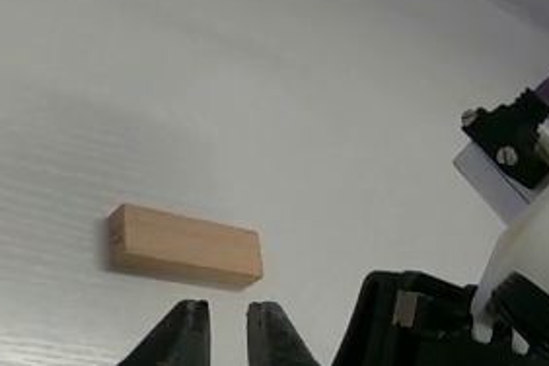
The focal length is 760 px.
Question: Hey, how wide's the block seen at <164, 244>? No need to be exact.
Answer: about 3 cm

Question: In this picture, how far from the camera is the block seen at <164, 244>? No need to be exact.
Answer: about 34 cm

